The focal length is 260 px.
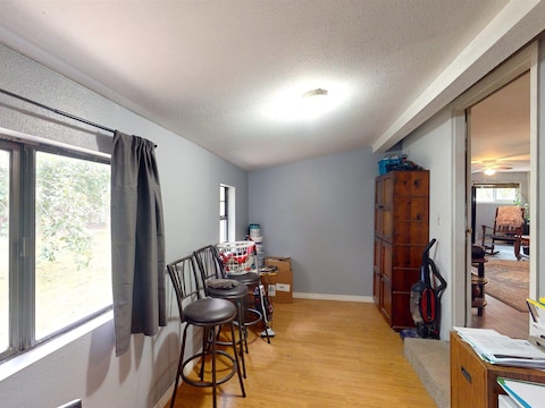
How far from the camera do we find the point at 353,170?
4203 mm

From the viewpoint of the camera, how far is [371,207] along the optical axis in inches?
164

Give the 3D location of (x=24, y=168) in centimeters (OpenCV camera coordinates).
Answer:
(-108, -16, 110)

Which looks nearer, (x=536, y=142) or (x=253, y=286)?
(x=536, y=142)

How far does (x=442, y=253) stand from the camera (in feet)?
8.93

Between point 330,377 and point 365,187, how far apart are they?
273cm

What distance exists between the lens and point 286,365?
244 centimetres

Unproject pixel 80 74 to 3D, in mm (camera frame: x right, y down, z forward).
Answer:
(-890, -599, 1175)

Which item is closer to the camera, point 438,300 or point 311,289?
point 438,300

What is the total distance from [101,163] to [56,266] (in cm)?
65

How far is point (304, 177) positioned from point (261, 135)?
6.04 feet

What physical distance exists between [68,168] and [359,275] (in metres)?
3.94

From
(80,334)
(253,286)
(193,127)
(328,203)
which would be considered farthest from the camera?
(328,203)

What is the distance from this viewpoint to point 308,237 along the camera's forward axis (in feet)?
14.2

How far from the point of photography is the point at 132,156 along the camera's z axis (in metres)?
1.50

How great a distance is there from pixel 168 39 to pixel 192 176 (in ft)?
5.09

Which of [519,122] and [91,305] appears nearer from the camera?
[91,305]

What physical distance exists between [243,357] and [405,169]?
267 cm

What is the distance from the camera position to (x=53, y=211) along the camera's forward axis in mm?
1268

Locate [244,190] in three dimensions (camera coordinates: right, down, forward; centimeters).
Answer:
(-47, -21, 435)

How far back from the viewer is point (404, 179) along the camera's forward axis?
122 inches

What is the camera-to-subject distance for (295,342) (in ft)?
9.35

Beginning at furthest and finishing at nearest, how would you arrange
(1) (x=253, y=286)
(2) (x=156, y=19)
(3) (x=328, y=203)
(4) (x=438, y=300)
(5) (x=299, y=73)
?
(3) (x=328, y=203) > (1) (x=253, y=286) > (4) (x=438, y=300) > (5) (x=299, y=73) > (2) (x=156, y=19)
